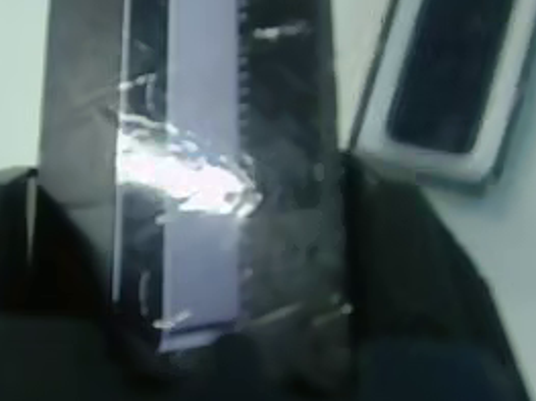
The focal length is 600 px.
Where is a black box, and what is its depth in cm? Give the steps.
Location: (190, 115)
Edge pixels: (44, 109), (332, 93)
Apparent span = sqrt((332 - 44)^2 + (109 - 93)^2) = 288 px
Actual span: about 4.9 cm
Distance from the camera = focal length * actual span / apparent span = 600 * 4.9 / 288 = 10.2 cm
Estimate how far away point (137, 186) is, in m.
0.10
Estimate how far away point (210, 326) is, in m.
0.09
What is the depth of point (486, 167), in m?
0.20
